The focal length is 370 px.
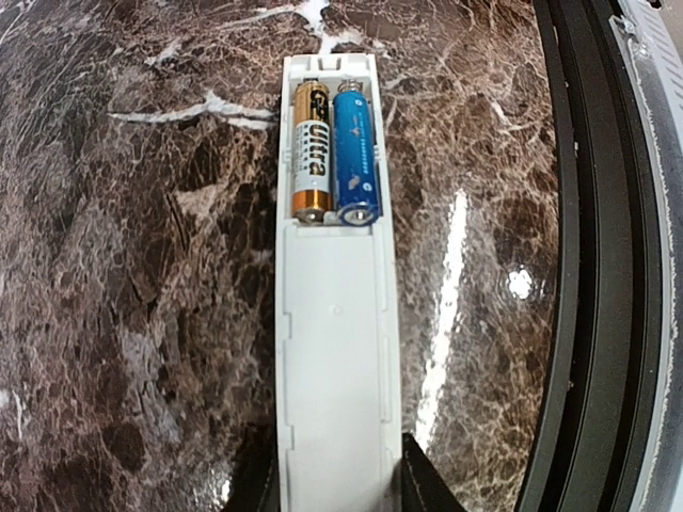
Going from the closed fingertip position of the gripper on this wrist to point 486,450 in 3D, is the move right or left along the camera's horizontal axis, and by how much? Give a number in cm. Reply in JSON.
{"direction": "right", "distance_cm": 4.5}

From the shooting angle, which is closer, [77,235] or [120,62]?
[77,235]

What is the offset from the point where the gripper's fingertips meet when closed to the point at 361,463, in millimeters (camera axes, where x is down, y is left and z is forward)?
(-7, -4, -18)

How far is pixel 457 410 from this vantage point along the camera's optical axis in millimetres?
100

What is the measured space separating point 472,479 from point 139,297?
0.395ft

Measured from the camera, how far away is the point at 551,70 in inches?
5.31

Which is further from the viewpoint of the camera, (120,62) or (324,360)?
(120,62)

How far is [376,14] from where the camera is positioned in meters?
0.139

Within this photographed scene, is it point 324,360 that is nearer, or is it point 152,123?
point 324,360

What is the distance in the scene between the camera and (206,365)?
0.334 ft

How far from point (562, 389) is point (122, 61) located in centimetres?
22.2

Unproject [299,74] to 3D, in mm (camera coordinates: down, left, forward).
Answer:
(-58, 10, 105)

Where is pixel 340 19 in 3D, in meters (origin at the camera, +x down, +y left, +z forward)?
(-0.104, -0.004, 0.138)

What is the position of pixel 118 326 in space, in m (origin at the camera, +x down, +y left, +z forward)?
(0.023, 0.069, 0.104)

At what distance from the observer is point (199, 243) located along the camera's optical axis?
0.111m

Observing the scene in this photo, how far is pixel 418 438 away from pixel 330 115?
9.9cm

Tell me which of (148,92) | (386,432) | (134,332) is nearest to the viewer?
(386,432)

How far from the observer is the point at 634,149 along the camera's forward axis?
0.125 metres

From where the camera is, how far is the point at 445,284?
0.109 m

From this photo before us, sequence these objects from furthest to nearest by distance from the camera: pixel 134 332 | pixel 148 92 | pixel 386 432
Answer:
pixel 148 92, pixel 134 332, pixel 386 432

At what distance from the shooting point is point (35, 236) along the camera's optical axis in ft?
0.365

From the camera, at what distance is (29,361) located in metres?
0.099

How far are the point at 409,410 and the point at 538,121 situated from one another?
12.1 centimetres

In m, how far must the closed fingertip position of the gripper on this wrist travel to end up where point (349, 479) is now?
0.019

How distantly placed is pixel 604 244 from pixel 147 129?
0.592 ft

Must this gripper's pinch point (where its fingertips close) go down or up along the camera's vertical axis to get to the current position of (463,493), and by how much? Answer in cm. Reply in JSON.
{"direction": "down", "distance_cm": 1.9}
